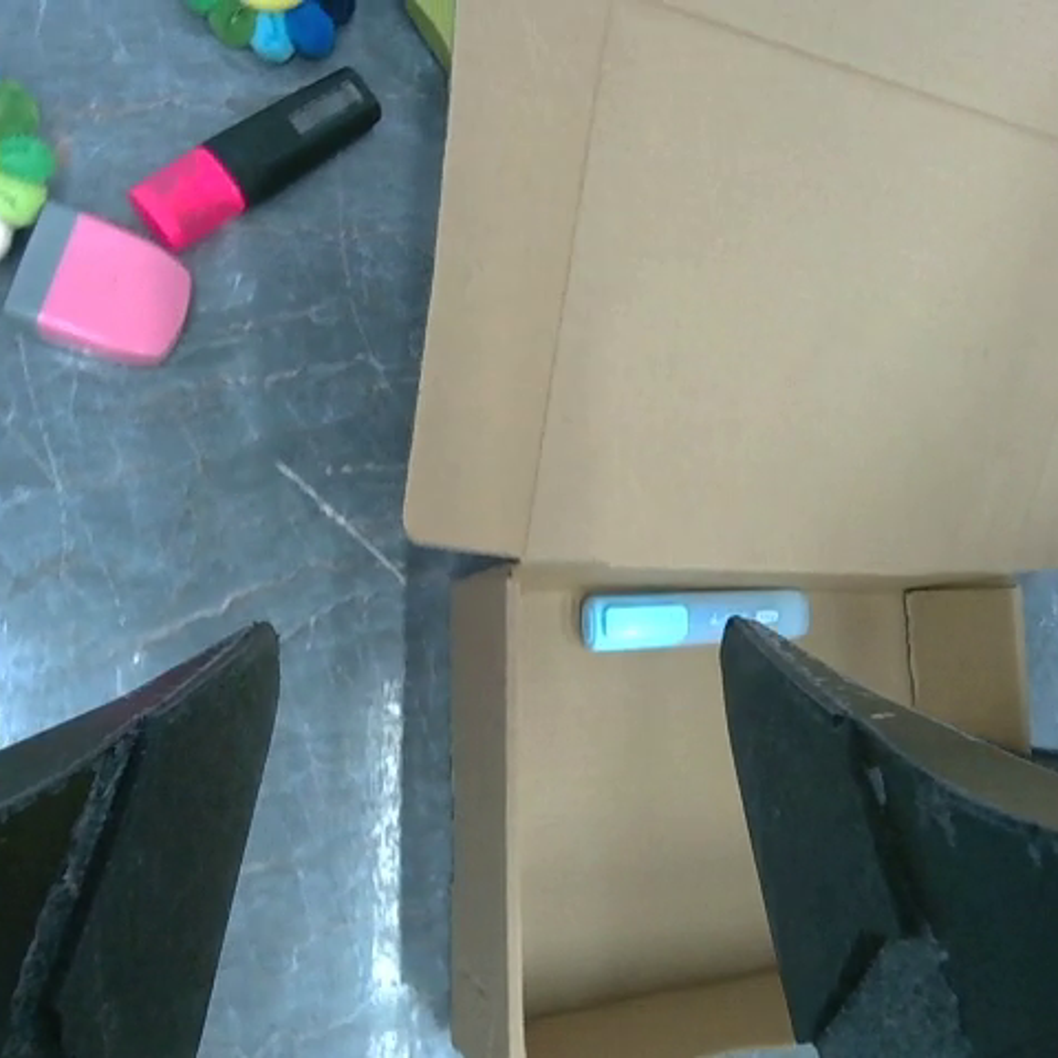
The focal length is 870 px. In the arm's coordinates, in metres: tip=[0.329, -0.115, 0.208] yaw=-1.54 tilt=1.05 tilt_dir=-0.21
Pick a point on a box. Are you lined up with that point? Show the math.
Box: at (816, 303)
Where the gripper would land if it went straight down: (300, 640)
Error right in the image: about 0.172 m
Error up in the image: about 0.126 m
Image right, in the arm's axes = (cos(yaw), sin(yaw)) = (cos(-1.54), sin(-1.54)) = (0.031, -1.000)
Image up, in the arm's axes = (-sin(yaw), cos(yaw)) = (1.000, 0.031)
Move = error right * image right + error up * image up = 0.172 * (0.031, -1.000) + 0.126 * (1.000, 0.031) = (0.131, -0.168) m
New position = tip + move = (0.329, -0.115) + (0.131, -0.168) = (0.460, -0.283) m
Length of the move = sqrt(0.131^2 + (-0.168)^2) = 0.213 m
Lined up (within 0.02 m)? 0.213 >= 0.02, so no
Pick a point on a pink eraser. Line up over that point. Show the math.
Pink eraser: at (102, 292)
Where the gripper would land if it went straight down: (300, 640)
Error right in the image: about -0.074 m
Error up in the image: about 0.116 m
Image right, in the arm's axes = (cos(yaw), sin(yaw)) = (cos(-1.54), sin(-1.54)) = (0.031, -1.000)
Image up, in the arm's axes = (-sin(yaw), cos(yaw)) = (1.000, 0.031)
Move = error right * image right + error up * image up = -0.074 * (0.031, -1.000) + 0.116 * (1.000, 0.031) = (0.114, 0.078) m
New position = tip + move = (0.329, -0.115) + (0.114, 0.078) = (0.443, -0.037) m
Length of the move = sqrt(0.114^2 + 0.078^2) = 0.138 m
Lined up before the move (within 0.02 m)? 0.138 >= 0.02, so no
